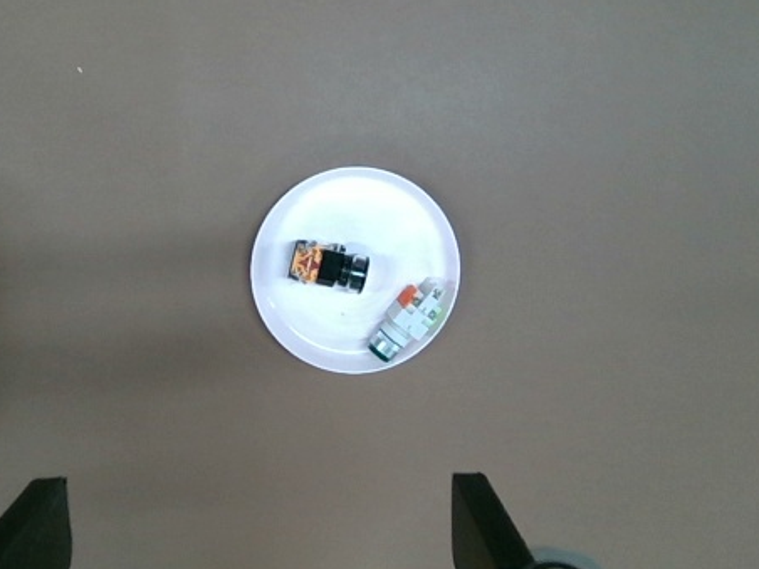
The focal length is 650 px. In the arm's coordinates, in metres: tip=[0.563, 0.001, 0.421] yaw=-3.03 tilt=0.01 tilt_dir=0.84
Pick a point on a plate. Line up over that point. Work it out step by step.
Plate: at (371, 210)
Going straight down, the gripper lands at: (288, 261)
Error right in the image ≈ 0.075 m
Error up in the image ≈ 0.044 m
Image right, in the arm's axes = (cos(yaw), sin(yaw)) = (cos(-3.03), sin(-3.03)) = (-0.994, -0.111)
Image up, in the arm's axes = (-sin(yaw), cos(yaw)) = (0.111, -0.994)
Move = error right * image right + error up * image up = 0.075 * (-0.994, -0.111) + 0.044 * (0.111, -0.994) = (-0.070, -0.052) m
New position = tip + move = (0.563, 0.001) + (-0.070, -0.052) = (0.493, -0.051) m
Distance to move = sqrt((-0.070)^2 + (-0.052)^2) = 0.087 m
Lined up already (within 0.02 m)? 0.087 >= 0.02, so no
